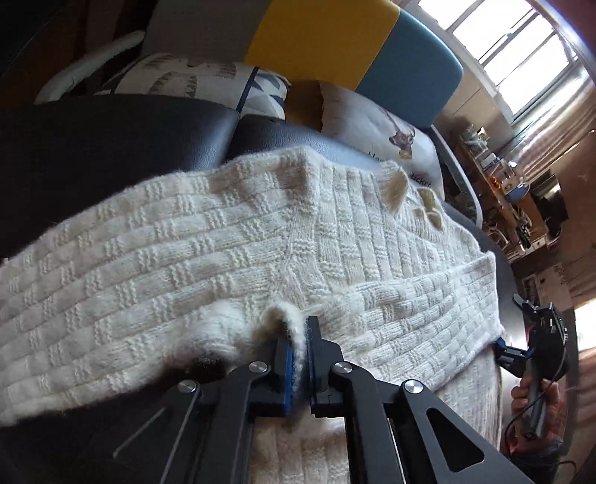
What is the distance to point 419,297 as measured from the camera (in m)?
0.194

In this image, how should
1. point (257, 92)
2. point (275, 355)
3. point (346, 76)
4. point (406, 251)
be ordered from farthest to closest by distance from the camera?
point (346, 76) > point (257, 92) > point (406, 251) > point (275, 355)

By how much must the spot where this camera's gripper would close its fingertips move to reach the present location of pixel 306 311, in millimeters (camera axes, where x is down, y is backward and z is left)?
(-3, -9, -6)

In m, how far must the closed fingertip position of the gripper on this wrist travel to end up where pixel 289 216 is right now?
0.078

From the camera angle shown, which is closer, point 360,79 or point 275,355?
point 275,355

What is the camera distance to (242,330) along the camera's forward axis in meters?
0.113

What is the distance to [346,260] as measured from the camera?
17.5 cm

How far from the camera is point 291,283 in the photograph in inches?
5.77

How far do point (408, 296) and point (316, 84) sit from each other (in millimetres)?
720

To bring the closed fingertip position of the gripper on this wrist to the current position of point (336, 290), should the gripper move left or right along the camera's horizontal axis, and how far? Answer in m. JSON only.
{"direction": "right", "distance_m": 0.028}

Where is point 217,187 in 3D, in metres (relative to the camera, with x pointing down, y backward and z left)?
(-0.054, -0.155, 0.058)

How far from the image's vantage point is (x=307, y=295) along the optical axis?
0.147 metres

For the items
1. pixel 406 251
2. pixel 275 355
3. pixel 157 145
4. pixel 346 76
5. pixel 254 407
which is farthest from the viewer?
pixel 346 76

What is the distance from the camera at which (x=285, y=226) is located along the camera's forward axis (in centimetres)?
16.3

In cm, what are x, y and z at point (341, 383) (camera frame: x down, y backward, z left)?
(4.3, -7.2, -1.6)

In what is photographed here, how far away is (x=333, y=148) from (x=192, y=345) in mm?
274

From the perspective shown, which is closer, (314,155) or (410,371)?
(410,371)

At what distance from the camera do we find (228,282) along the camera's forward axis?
5.10 inches

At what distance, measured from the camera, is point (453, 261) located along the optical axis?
27.1 centimetres

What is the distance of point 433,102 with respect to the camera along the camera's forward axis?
0.620 meters

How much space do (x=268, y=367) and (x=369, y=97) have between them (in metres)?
0.856

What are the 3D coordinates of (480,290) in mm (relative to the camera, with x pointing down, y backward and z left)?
(46, -269, -283)

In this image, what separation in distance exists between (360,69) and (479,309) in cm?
75.5

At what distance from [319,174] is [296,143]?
0.084 meters

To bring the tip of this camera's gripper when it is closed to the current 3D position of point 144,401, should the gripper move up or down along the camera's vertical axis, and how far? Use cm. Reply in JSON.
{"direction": "down", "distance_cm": 4.2}

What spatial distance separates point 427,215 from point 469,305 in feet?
0.453

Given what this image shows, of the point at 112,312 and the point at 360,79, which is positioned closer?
the point at 112,312
